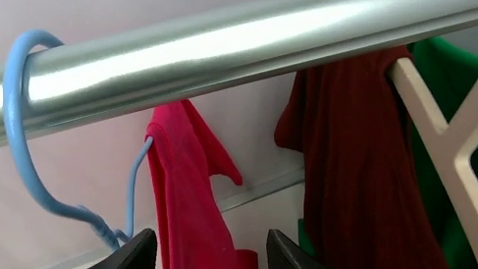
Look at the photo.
how far sideways is the clothes rail at pixel (83, 82) from the tool tip
Answer in inches. Just the number. Positive means left.
1.2
